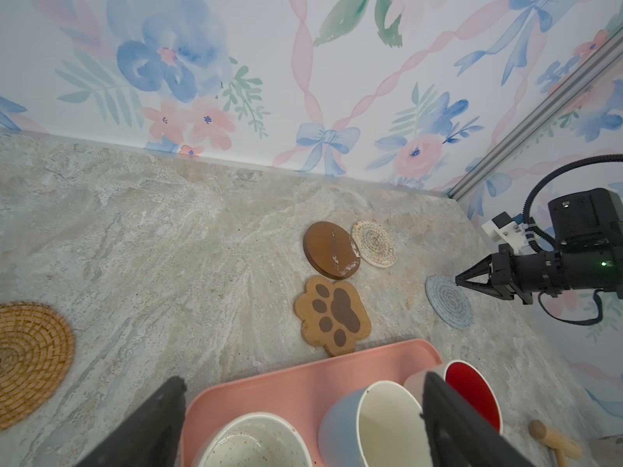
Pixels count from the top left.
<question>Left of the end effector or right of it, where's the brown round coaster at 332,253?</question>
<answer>right</answer>
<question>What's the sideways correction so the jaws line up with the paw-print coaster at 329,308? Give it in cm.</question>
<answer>right 4 centimetres</answer>
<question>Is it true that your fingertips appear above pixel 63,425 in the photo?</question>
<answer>yes</answer>
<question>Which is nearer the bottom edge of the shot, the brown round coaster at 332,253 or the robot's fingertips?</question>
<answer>the robot's fingertips</answer>
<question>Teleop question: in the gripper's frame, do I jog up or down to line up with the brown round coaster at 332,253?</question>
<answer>down</answer>
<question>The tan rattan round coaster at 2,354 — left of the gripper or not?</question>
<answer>yes</answer>
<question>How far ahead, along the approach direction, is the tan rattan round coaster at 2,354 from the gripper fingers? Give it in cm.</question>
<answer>around 10 centimetres</answer>
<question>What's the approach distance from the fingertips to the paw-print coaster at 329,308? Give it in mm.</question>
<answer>around 237 millimetres</answer>
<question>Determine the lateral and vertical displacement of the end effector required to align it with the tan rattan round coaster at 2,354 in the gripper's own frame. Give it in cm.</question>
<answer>left 27 centimetres and down 10 centimetres</answer>
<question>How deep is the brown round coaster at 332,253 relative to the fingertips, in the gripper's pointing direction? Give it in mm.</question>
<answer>around 320 millimetres</answer>
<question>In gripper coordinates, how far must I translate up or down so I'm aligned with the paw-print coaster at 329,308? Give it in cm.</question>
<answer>down 17 centimetres</answer>
